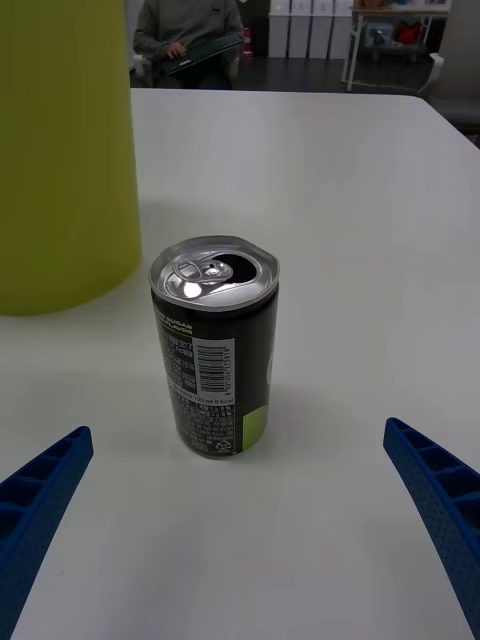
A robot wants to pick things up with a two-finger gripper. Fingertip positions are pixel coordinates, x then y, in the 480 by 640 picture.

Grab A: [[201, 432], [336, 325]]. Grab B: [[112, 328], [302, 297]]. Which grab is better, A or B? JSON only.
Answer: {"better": "B", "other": "slips"}

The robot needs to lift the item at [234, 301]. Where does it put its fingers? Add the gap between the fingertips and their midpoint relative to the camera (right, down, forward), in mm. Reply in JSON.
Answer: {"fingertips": [[132, 329], [298, 322]], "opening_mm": 73, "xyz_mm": [-9, 1, 175]}

